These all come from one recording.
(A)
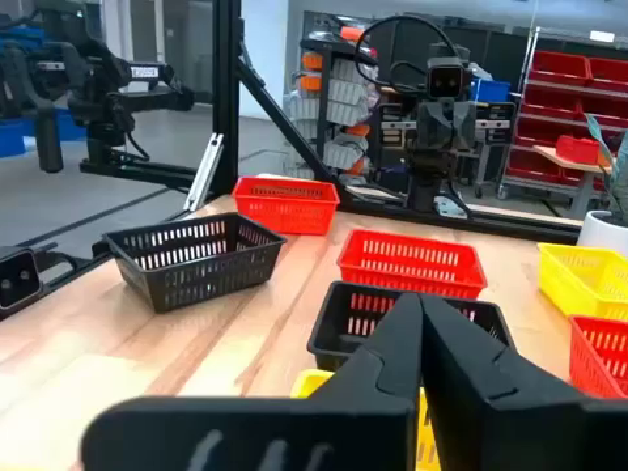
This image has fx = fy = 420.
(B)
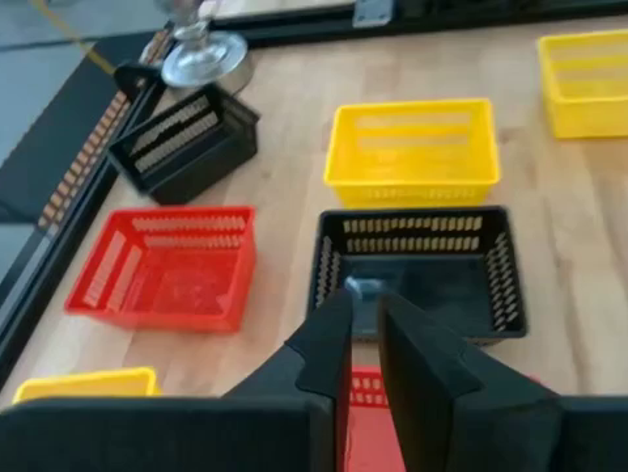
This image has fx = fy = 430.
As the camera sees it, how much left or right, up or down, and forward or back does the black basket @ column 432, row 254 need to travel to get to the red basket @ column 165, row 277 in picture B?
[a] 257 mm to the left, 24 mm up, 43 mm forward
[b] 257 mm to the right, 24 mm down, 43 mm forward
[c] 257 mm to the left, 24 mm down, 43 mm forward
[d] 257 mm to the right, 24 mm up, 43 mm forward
[c] 257 mm to the left, 24 mm down, 43 mm forward
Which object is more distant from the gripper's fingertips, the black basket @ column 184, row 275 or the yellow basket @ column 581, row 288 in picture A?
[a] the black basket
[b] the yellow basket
[b] the yellow basket
